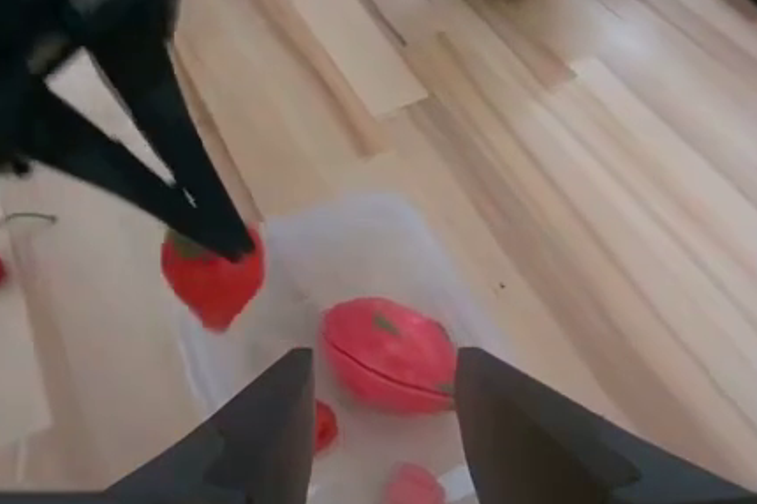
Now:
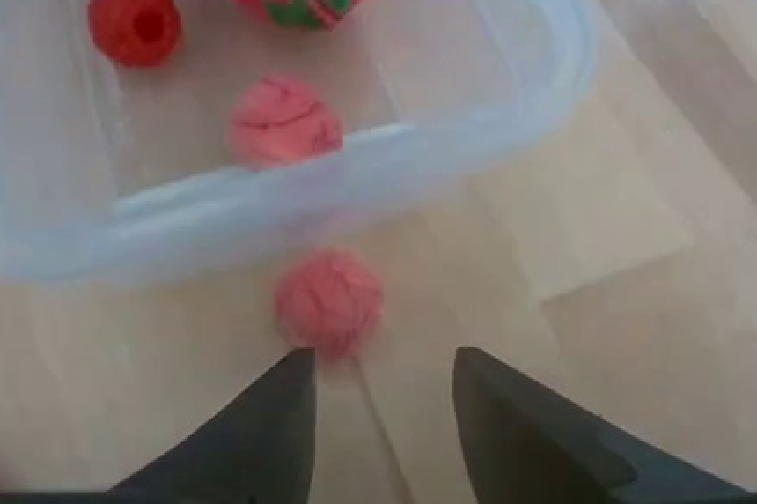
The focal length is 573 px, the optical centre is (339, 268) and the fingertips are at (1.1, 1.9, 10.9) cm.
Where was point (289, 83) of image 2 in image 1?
[415, 469]
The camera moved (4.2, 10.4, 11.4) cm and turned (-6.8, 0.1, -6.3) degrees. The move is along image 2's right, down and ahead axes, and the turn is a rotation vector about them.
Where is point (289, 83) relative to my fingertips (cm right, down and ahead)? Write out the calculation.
In image 1: (415, 469)
Lens distortion: small
Without the rotation = (415, 469) rotated by (6.8, -0.1, 6.3) degrees = (393, 402)
Disparity in y = 402 - 83 = 319 px
Pixels from centre = 402 - 268 = 134 px
Depth = (focal length * move down - pixels from centre * move ahead) / disparity = (573 * 10.4 - 134 * 11.4) / 319 = (5959.2 - 1527.6) / 319 = 4431.6 / 319 = 13.9 cm
Right of the camera = (x - centre x) * depth / focal length = (289 - 339) * 13.9 / 573 = -1.2 cm
Down from the camera = (y - centre y) * depth / focal length = (83 - 268) * 13.9 / 573 = -4.5 cm
From the fingertips = (right, down, depth) - fingertips = (-1.2, -4.5, 13.9) - (1.1, 1.9, 10.9) = (-2.3, -6.4, 3.0) cm
Would closing now pinch that exact spot? no
